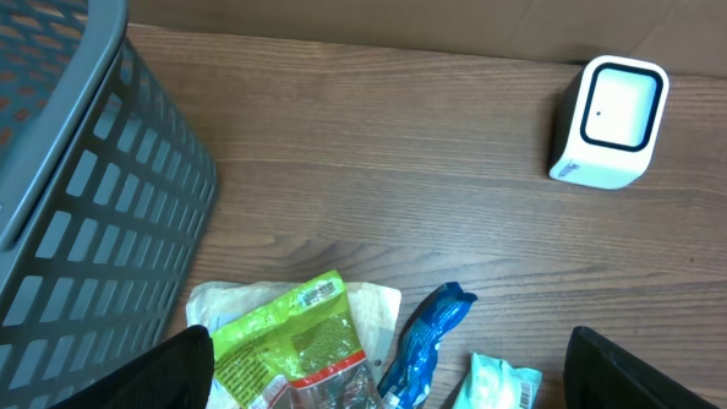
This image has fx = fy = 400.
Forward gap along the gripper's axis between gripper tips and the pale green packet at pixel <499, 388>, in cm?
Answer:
Roughly 20.3cm.
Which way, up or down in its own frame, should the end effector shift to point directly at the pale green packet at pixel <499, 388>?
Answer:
Move down.
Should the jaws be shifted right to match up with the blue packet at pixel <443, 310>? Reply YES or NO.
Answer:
YES.
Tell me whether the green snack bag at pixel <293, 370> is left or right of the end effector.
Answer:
Left, as far as I can tell.
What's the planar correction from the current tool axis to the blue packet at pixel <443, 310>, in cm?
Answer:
Move the gripper 6.0cm right and 19.2cm down.
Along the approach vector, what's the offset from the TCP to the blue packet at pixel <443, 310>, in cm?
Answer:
23.9cm ahead.
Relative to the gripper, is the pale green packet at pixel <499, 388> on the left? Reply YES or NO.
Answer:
NO.
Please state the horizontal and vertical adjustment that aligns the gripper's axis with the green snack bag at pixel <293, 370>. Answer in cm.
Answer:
Shift 7.9cm left and 21.1cm down.
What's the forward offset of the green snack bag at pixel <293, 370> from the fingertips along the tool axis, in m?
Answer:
Close to 0.181m.
